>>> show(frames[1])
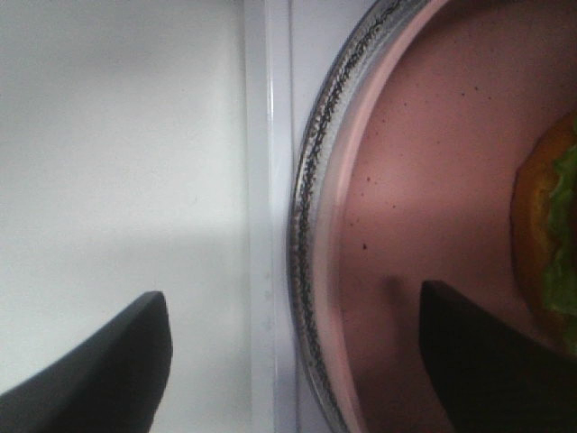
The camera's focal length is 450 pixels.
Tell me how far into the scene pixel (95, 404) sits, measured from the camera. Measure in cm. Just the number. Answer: 7.7
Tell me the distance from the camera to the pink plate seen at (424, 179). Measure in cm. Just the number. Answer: 16.0
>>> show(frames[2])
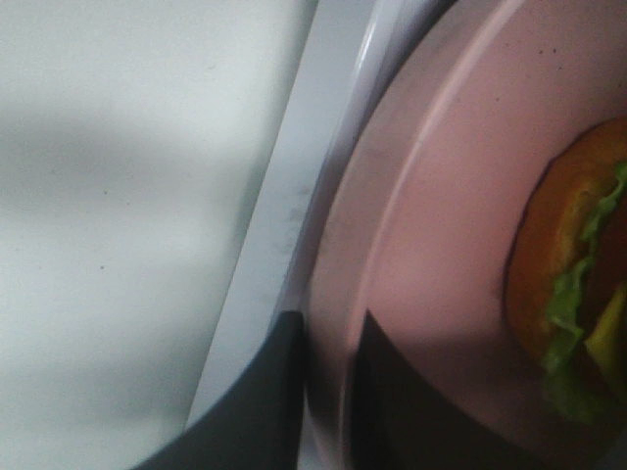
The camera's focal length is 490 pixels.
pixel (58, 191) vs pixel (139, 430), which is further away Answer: pixel (139, 430)
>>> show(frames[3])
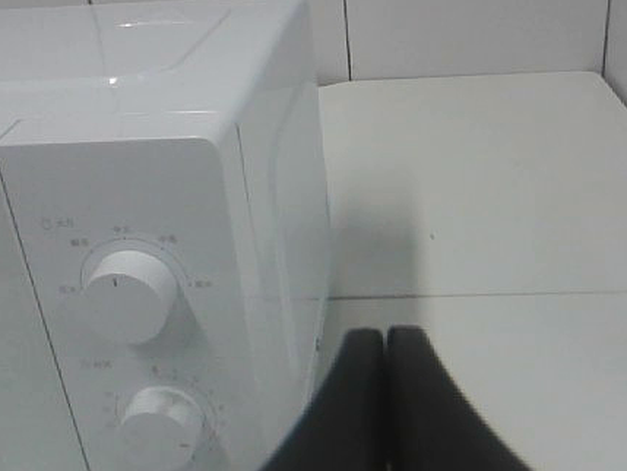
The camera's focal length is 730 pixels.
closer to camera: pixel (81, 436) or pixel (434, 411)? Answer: pixel (434, 411)
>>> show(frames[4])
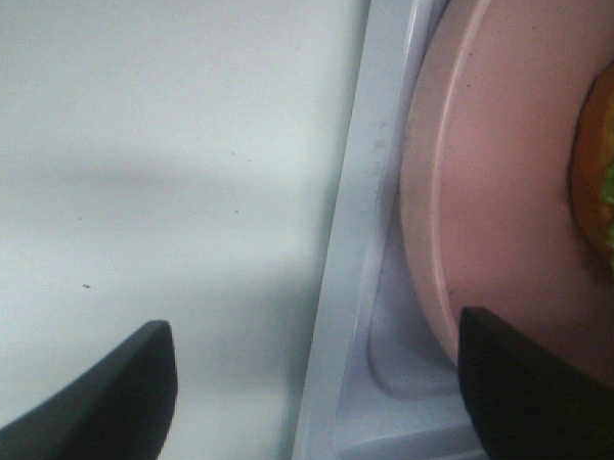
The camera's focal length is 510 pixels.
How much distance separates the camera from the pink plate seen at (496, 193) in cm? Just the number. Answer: 19.2
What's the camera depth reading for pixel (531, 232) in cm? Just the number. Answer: 20.4
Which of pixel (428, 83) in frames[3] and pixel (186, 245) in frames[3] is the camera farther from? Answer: pixel (428, 83) in frames[3]
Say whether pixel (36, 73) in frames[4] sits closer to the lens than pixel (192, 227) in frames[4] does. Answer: yes
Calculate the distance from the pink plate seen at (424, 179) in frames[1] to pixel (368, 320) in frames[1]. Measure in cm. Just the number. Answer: 5.3
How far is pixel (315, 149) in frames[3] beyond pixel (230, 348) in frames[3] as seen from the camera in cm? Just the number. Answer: 19.7
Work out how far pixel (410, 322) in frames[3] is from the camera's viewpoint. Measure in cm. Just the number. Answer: 57.8
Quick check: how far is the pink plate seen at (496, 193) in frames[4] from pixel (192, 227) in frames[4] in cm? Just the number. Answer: 11.8
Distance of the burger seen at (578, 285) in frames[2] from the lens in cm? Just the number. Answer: 14.2
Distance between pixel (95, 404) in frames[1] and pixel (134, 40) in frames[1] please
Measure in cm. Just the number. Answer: 14.1
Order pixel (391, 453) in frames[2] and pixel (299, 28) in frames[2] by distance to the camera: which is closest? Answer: pixel (391, 453) in frames[2]
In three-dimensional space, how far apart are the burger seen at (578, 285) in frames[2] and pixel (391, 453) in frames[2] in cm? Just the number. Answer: 10.3
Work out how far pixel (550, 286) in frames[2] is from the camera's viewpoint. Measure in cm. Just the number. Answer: 14.6
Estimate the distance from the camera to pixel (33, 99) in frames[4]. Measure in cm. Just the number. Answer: 17.0
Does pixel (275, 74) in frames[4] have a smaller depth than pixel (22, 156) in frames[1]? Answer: no
